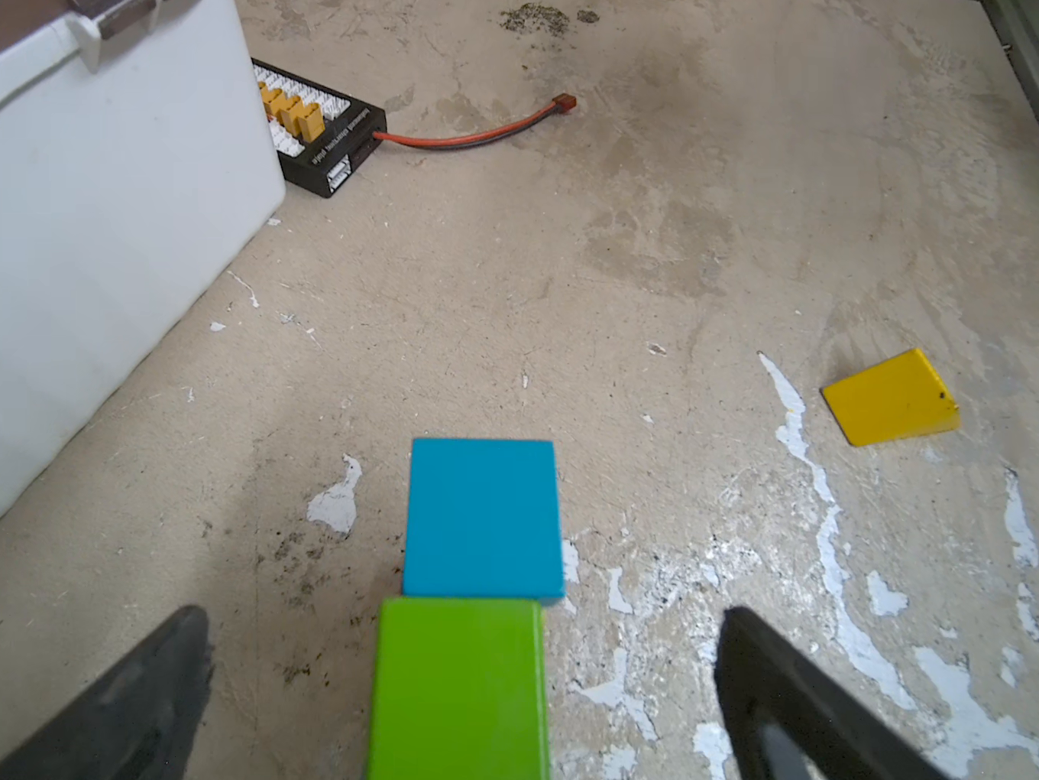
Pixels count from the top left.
Prompt: If a sideways scanning beam hits the blue block at (484, 549) after the yellow block at (891, 402), is it travelling toward the right or left?
Response: left

Prompt: A rope from the camera is just long enough to reach the green block at (459, 721). Would it reach the yellow block at (891, 402) too?
Response: no

Prompt: When rendering a z-buffer whose values increase with distance from the camera, which has the larger value, the green block at (459, 721) or the yellow block at (891, 402)?
Response: the yellow block

Prompt: The yellow block at (891, 402) should sit in the middle of the final image. Adding canvas is not allowed, only trimming: which side, left or right?
Response: left

Prompt: If you swept your eyes down from the top edge of the picture, which of the blue block at (484, 549) or the yellow block at (891, 402) would you come to first?
Response: the yellow block

